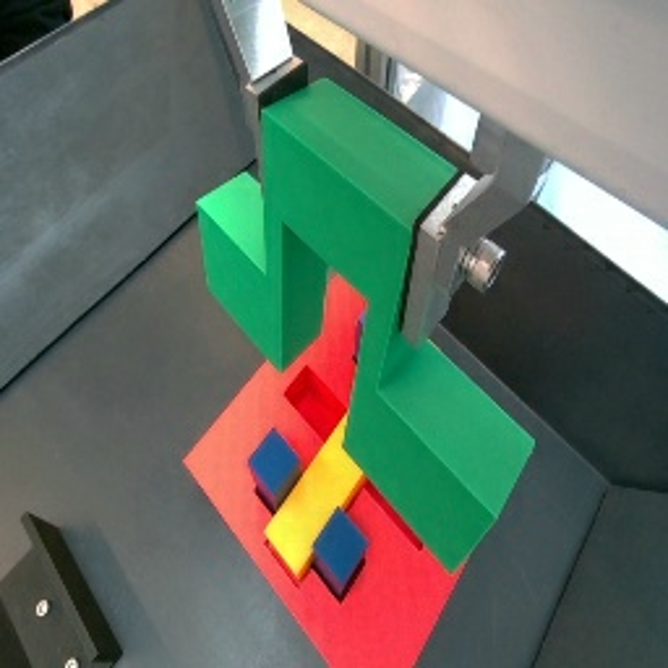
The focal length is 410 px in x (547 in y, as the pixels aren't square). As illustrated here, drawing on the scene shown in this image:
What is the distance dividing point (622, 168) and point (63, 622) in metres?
0.47

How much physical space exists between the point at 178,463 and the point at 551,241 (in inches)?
15.85

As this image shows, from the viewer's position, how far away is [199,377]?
46.7 cm

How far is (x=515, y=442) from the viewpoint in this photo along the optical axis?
5.67 inches

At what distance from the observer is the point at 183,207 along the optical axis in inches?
21.49

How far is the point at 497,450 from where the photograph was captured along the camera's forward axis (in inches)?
5.57

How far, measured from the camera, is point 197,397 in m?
0.46

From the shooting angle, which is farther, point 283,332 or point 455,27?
point 283,332

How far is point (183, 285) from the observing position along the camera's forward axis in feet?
1.69

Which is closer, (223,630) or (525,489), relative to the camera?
(223,630)

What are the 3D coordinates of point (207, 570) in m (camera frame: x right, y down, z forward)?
(-0.114, 0.170, 0.388)

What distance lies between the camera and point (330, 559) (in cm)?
29.1

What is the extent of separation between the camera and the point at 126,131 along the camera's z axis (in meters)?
0.51

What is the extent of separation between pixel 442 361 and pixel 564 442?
359 millimetres

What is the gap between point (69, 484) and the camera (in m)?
0.42

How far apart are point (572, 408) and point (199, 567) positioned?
39.3 cm

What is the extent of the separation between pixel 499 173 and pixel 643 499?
0.42 metres

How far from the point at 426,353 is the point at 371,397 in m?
0.03

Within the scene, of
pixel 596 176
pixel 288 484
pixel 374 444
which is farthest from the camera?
pixel 288 484

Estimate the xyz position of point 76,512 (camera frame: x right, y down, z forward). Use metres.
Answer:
(-0.253, 0.136, 0.408)

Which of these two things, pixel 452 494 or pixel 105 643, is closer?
pixel 452 494

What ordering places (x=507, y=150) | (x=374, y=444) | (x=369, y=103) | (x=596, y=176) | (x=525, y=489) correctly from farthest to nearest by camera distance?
(x=369, y=103) > (x=525, y=489) > (x=374, y=444) > (x=507, y=150) > (x=596, y=176)

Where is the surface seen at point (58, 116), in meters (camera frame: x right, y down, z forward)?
(-0.313, -0.191, 0.471)
